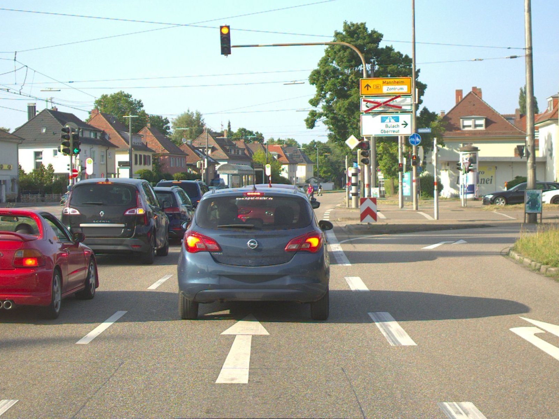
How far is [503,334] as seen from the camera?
488 inches

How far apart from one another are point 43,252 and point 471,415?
6.06m

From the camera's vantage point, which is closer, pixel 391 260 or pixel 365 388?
pixel 365 388

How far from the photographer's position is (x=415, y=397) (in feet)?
28.6

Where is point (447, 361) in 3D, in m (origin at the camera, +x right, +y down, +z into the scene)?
(1.46, 1.31, 10.43)

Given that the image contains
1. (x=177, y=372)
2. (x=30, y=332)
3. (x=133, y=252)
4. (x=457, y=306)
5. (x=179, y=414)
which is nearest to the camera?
(x=179, y=414)

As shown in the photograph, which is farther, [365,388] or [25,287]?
[25,287]

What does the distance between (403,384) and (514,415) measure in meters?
1.47

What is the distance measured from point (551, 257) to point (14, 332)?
514 inches

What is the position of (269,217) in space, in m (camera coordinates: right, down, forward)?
(-0.11, 0.08, 12.97)

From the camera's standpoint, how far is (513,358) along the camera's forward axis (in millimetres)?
10731

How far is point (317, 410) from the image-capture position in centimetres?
819

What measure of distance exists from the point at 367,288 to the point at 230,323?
4782 mm

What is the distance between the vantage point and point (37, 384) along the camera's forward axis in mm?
9036

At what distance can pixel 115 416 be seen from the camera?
7838mm

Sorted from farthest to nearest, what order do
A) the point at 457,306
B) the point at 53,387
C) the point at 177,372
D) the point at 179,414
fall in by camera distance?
the point at 457,306 > the point at 177,372 > the point at 53,387 > the point at 179,414

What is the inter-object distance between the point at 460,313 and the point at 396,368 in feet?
14.4

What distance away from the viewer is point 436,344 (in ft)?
37.8

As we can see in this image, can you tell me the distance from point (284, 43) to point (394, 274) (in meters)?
27.2

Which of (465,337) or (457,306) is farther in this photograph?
(457,306)

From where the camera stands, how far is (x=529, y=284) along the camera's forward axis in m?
18.7

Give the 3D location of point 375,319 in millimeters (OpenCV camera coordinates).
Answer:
(1085, 1240, 13599)

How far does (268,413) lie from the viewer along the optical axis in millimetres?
7990
